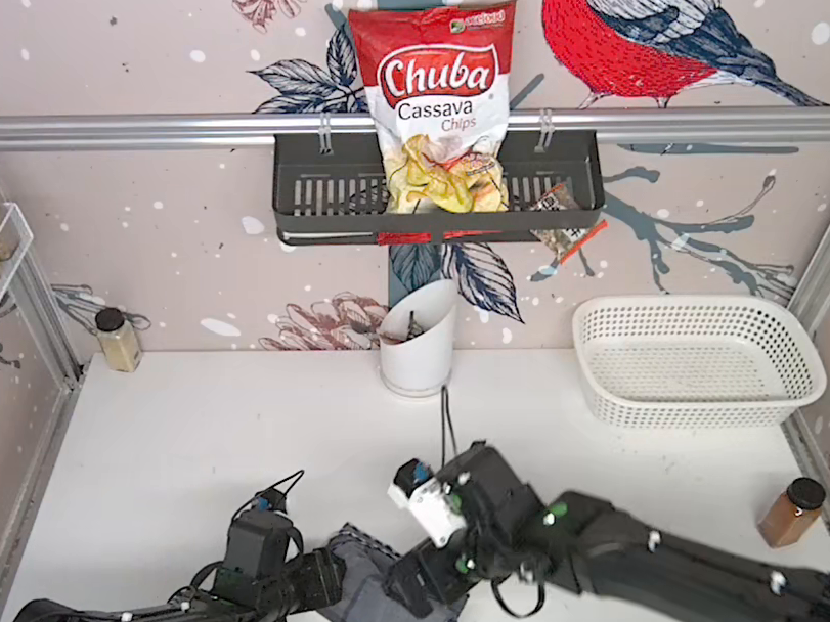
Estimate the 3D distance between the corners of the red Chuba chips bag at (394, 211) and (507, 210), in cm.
13.7
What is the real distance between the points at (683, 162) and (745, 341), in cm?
35.6
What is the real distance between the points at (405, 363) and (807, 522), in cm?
58.4
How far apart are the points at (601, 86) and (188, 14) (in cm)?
51.5
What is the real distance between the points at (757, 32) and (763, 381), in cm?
53.2
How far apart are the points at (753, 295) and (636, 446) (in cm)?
34.4
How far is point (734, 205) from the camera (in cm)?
109.6
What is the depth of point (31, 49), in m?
0.90
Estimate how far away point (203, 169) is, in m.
1.03
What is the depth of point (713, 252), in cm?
115.5
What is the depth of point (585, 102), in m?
0.97
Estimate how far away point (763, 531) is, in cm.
101.1
